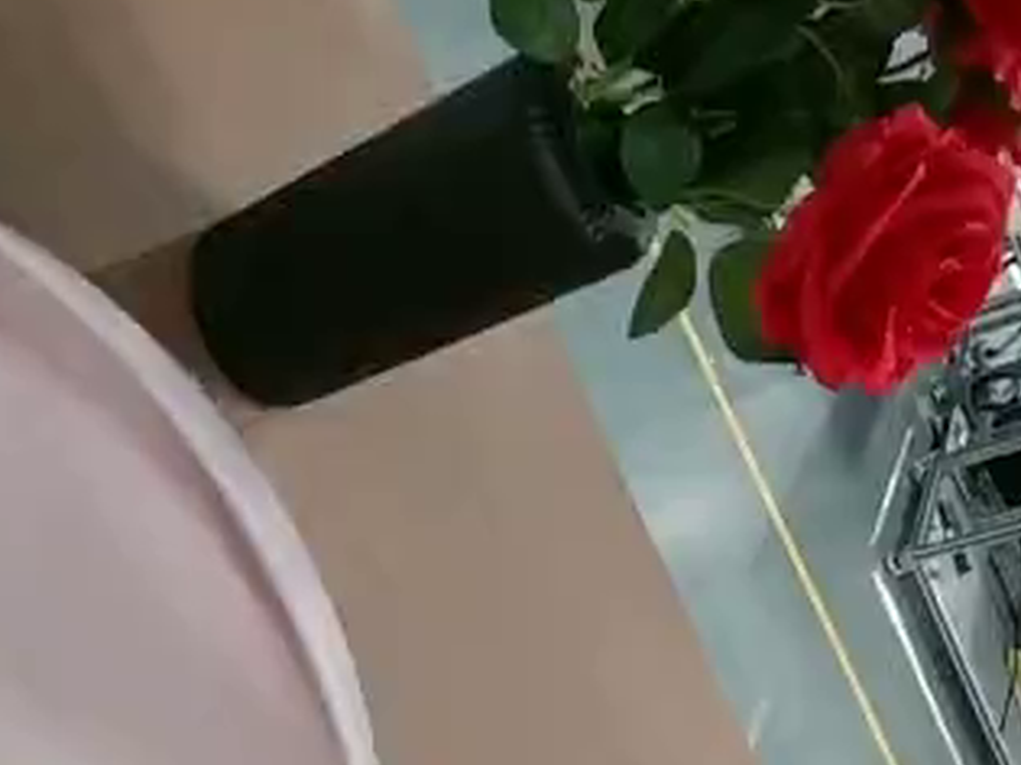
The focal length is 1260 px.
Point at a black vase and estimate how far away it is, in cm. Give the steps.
Pixel: (416, 235)
Endpoints: (348, 150), (453, 340)
Size in the image = √((453 - 348)² + (340 - 150)²) = 217 px
Physical size ≈ 9.1 cm
Distance = focal length · physical size / size in the image = 1260 · 9.1 / 217 = 52.8 cm
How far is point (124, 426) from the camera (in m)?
0.16
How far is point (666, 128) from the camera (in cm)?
47.6
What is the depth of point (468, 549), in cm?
67.6
